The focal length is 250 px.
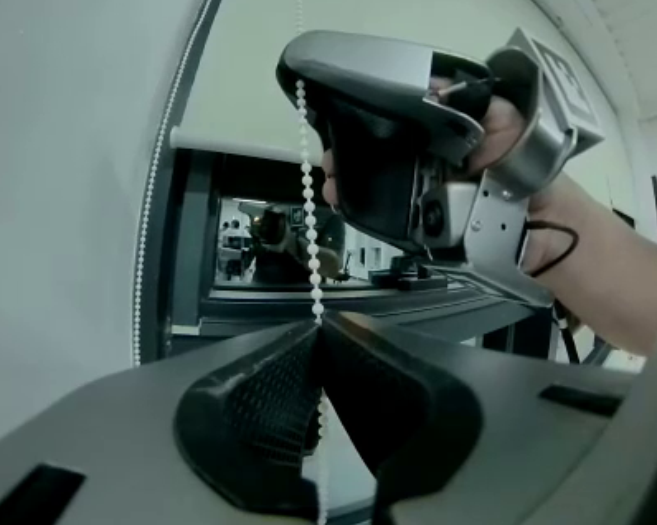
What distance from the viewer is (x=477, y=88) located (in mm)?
95

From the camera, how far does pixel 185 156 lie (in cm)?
25.6

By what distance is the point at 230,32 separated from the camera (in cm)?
20.4

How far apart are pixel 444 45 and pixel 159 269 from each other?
56.4 centimetres

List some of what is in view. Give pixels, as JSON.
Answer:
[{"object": "white beaded pull chain", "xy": [312, 223]}]

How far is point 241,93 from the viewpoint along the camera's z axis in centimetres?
22.0

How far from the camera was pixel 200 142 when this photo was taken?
215 millimetres

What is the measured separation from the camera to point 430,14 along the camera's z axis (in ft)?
1.01

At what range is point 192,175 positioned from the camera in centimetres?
26.4

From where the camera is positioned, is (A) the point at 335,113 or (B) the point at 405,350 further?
(A) the point at 335,113

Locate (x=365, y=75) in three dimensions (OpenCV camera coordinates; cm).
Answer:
(1.9, -8.8, 9.6)

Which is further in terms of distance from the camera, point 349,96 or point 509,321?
point 509,321

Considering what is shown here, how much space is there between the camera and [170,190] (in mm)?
239

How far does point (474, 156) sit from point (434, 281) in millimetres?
381

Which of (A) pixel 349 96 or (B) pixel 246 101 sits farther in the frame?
(B) pixel 246 101

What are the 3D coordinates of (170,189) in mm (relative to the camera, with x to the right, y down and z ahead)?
(-175, -74, 238)

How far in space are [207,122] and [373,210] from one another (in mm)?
200

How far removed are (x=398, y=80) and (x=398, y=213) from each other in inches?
2.97
